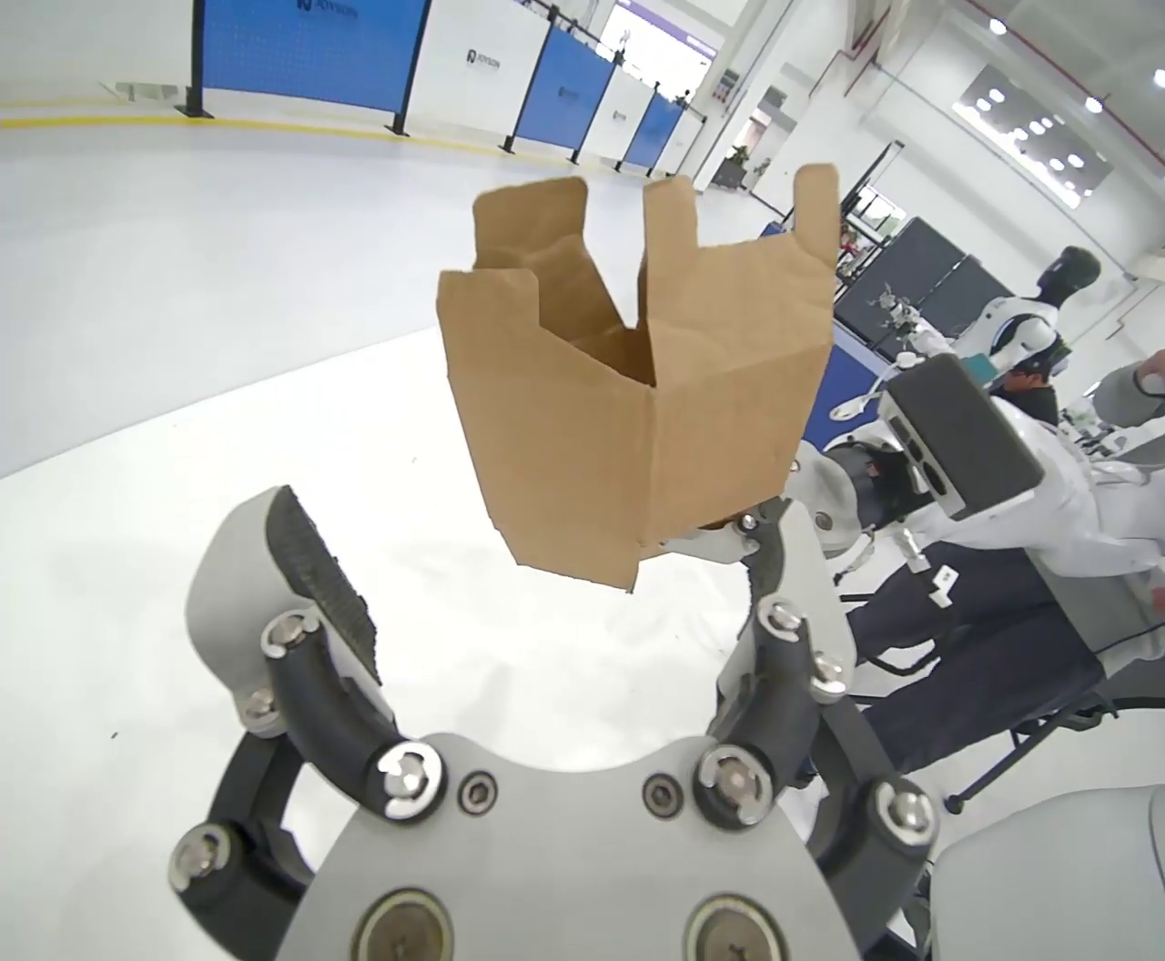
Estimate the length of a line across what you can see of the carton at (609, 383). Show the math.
Actual size ≈ 15.2 cm
Endpoints: (452, 393), (823, 371)
Apparent size = √((823 − 452)² + (393 − 371)²) = 372 px
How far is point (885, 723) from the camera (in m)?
0.904
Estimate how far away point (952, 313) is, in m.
4.744
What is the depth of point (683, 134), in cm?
575.0
